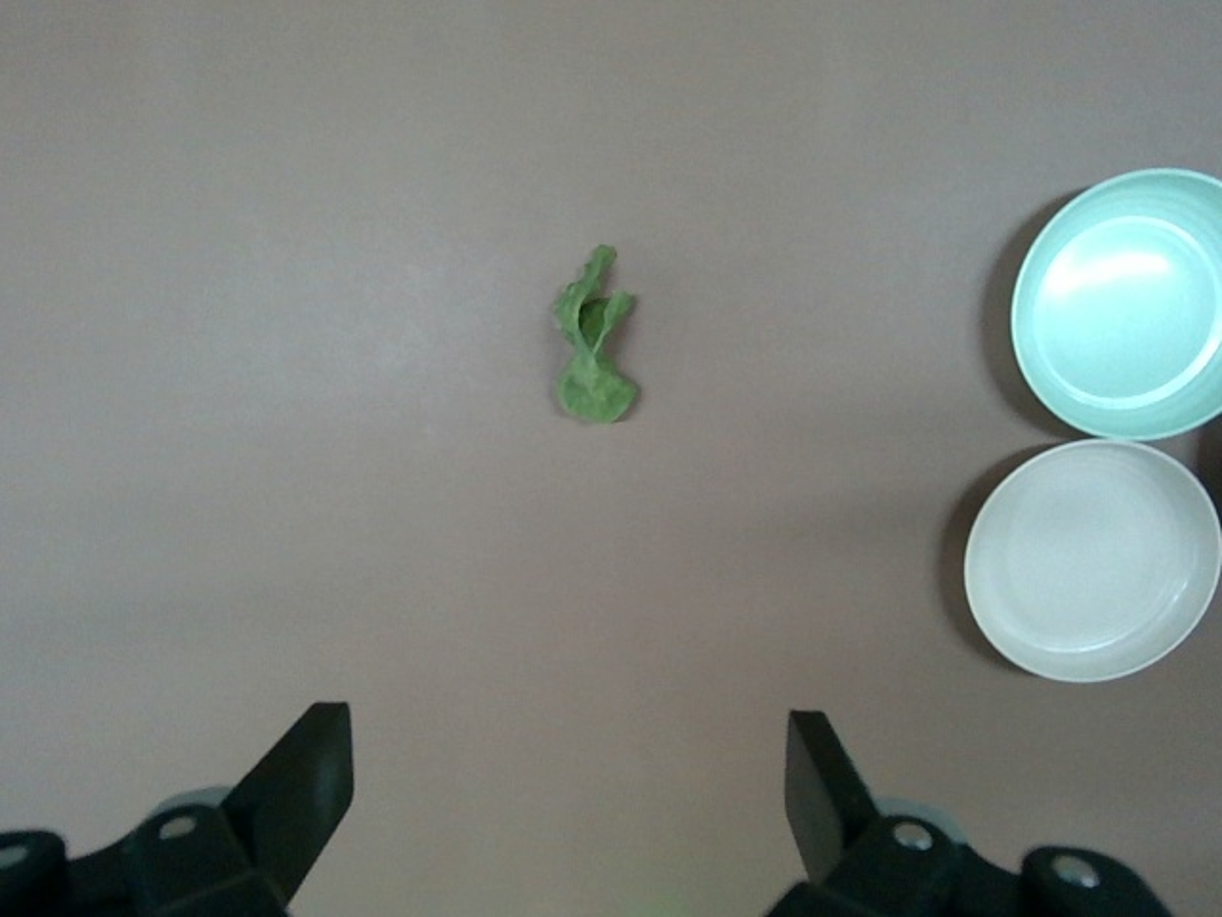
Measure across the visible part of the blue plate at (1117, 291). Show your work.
True span ≈ 19.1 cm
Opposite edges: (1116, 178), (1116, 436)
Span in pixels = 436 - 178 = 258 px
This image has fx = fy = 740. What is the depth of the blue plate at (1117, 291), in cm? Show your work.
Depth = focal length * true span / span in pixels = 740 * 19.1 / 258 = 54.8 cm
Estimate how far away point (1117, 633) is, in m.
0.602
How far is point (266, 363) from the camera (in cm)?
60.6
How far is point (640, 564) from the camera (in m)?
0.620
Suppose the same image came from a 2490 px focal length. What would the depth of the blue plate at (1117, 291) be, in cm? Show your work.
Depth = focal length * true span / span in pixels = 2490 * 19.1 / 258 = 184.3 cm
